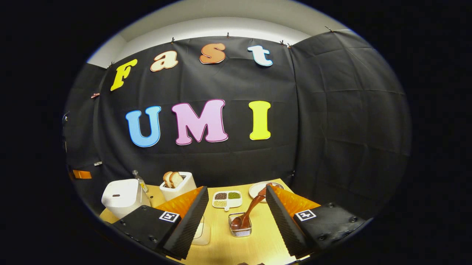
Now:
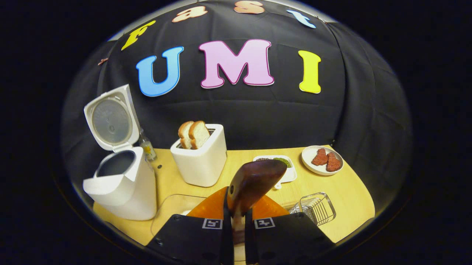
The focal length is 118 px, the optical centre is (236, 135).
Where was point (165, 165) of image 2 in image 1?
[155, 196]
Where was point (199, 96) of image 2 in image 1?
[175, 150]
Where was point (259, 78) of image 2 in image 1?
[216, 136]
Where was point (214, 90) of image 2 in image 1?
[185, 146]
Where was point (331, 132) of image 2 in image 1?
[289, 165]
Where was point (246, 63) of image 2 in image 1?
[206, 124]
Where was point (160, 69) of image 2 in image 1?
[145, 125]
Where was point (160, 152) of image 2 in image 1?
[151, 187]
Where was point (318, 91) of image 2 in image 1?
[268, 136]
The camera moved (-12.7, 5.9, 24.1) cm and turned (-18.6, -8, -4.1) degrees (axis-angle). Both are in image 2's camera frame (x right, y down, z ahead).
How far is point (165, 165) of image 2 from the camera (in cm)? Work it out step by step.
Same point in image 1: (155, 196)
Lens distortion: too large to triangulate
Depth by eye: about 44.8 cm
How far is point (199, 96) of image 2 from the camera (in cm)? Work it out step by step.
Same point in image 1: (175, 150)
Lens distortion: too large to triangulate
Depth by eye: about 53.7 cm
